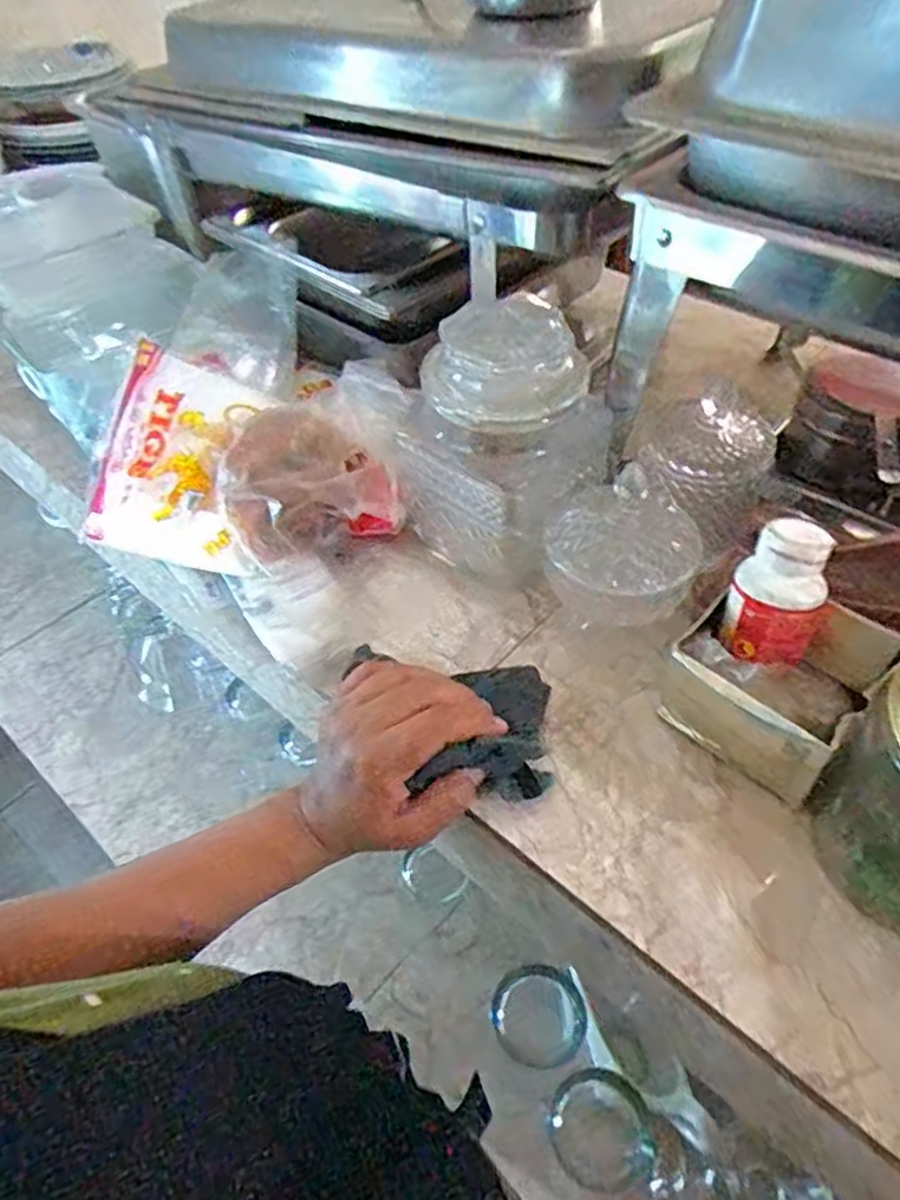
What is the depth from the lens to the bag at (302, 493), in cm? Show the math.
Edge pixels: (226, 511), (390, 472)
Physical span parallel to the image plane: about 12.0 cm
Span in the image = sqrt((390 - 226)^2 + (511 - 472)^2) = 169 px
Focal length: about 740 px
Distance from the camera = focal length * physical span / span in the image = 740 * 12.0 / 169 = 52.5 cm
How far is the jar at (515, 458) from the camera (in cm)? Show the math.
Edge pixels: (502, 298), (502, 586)
Physical span parallel to the image plane: about 18.9 cm
Span in the image = 586 - 298 = 288 px
Distance from the camera = focal length * physical span / span in the image = 740 * 18.9 / 288 = 48.6 cm
